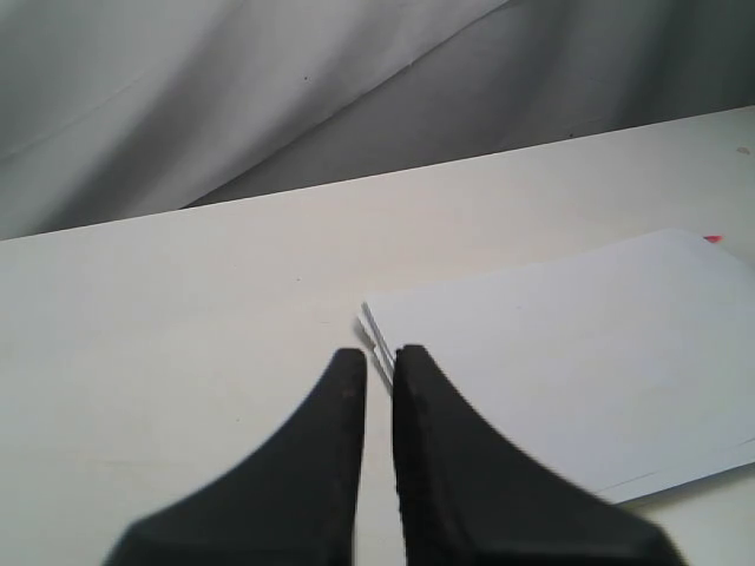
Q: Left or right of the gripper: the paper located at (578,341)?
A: right
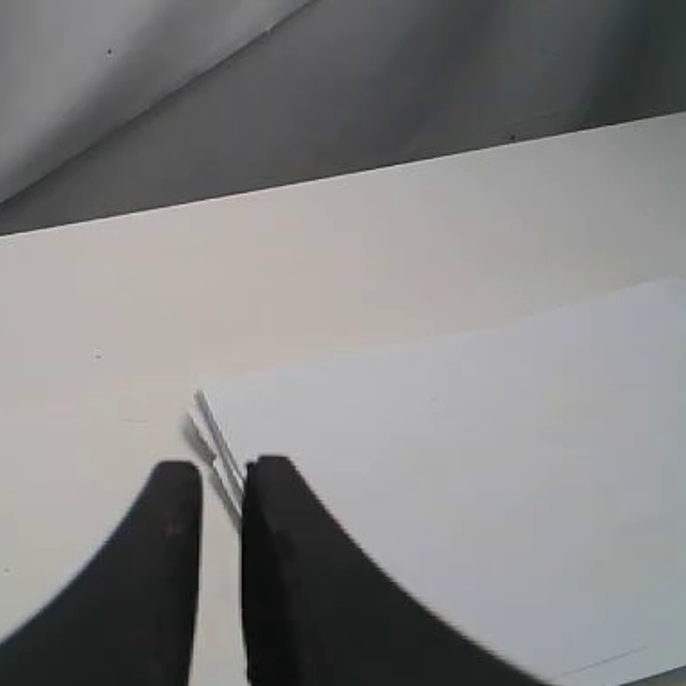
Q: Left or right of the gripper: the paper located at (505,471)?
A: right
